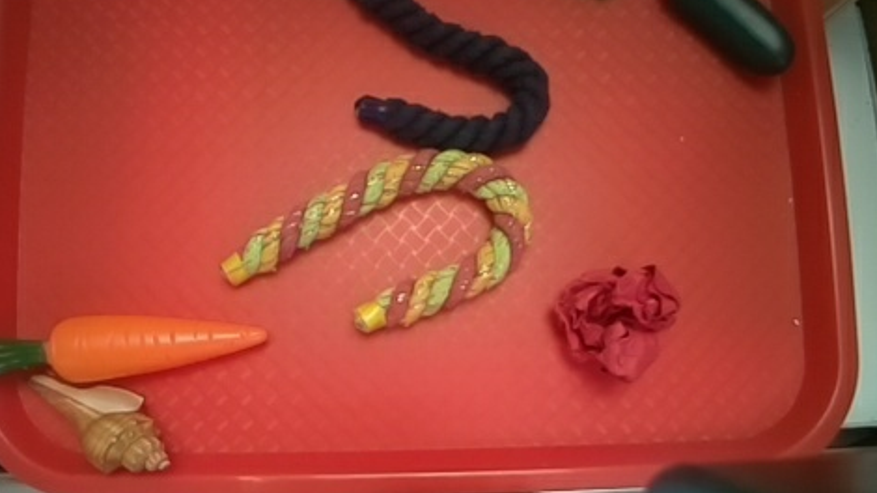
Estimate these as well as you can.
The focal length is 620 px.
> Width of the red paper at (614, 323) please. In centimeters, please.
5.0 cm.
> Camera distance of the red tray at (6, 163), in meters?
0.299 m.
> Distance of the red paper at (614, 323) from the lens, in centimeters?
29.7 cm.
